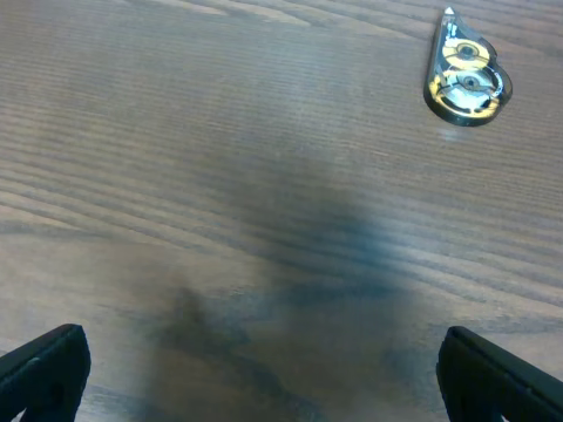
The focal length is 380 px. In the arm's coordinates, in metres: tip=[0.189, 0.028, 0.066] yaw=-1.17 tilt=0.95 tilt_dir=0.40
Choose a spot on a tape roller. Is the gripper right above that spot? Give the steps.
Tape roller: at (467, 83)
Where the gripper would land: (257, 375)
Error right in the image ≈ 0.123 m
Error up in the image ≈ 0.160 m
Image right, in the arm's axes = (cos(yaw), sin(yaw)) = (cos(-1.17), sin(-1.17)) = (0.390, -0.921)
Image up, in the arm's axes = (-sin(yaw), cos(yaw)) = (0.921, 0.390)
Move = error right × image right + error up × image up = 0.123 × (0.390, -0.921) + 0.160 × (0.921, 0.390) = (0.195, -0.051) m
Target = tip + move = (0.189, 0.028) + (0.195, -0.051) = (0.384, -0.023) m
Distance to move = √(0.195² + (-0.051)²) = 0.202 m
Lined up (within 0.02 m)? 0.202 ≥ 0.02, so no
